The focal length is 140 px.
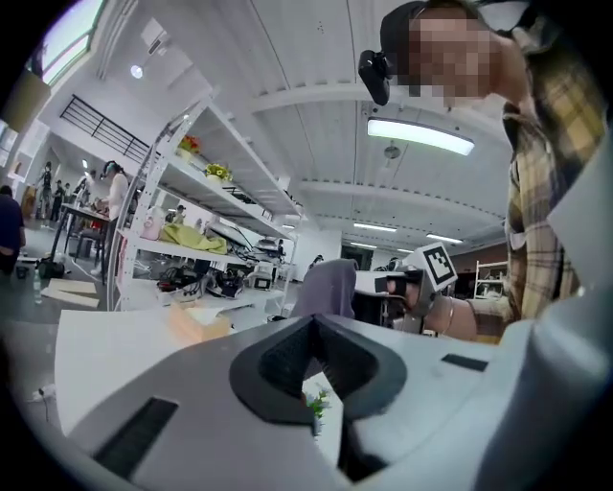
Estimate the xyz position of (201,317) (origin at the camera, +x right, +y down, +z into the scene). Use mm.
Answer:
(-357, 242, 384)

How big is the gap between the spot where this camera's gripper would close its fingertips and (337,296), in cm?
6.6

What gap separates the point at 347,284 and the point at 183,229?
1.109 metres

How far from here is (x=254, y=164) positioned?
3.744 feet

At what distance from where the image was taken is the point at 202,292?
3.077 feet

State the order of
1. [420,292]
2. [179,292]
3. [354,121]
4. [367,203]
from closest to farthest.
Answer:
[420,292], [179,292], [354,121], [367,203]

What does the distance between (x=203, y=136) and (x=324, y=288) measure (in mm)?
1376

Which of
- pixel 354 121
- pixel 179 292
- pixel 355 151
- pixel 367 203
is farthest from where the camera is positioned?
pixel 367 203

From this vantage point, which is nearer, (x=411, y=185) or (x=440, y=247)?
(x=440, y=247)

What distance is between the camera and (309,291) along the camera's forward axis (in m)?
0.201

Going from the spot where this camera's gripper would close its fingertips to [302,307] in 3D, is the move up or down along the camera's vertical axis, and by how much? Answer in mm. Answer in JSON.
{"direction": "down", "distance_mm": 38}

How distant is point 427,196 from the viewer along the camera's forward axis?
242.8 cm

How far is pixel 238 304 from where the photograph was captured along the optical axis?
1.161m

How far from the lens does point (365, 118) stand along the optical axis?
136.1cm

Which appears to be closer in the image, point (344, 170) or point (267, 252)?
point (267, 252)

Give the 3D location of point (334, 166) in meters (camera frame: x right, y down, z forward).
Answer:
(0.458, -1.428, 2.423)

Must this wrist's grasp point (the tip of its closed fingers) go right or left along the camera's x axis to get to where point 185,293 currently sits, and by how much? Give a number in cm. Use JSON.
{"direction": "left", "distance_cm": 83.7}

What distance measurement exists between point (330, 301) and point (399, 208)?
12.724 feet

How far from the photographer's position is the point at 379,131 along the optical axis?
46.20 inches

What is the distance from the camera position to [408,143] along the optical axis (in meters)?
1.496

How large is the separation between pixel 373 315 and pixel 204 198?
1.423m

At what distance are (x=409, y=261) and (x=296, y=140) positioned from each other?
2.460 meters

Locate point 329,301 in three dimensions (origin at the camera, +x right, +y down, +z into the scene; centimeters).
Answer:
(2.4, 7.1, 17.4)

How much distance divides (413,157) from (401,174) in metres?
0.427

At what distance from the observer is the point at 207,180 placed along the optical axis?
2.359 feet

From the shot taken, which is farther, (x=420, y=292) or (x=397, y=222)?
(x=397, y=222)

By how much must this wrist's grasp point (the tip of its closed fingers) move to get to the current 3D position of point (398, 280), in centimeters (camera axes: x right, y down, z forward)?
(12.1, -0.2, 7.7)
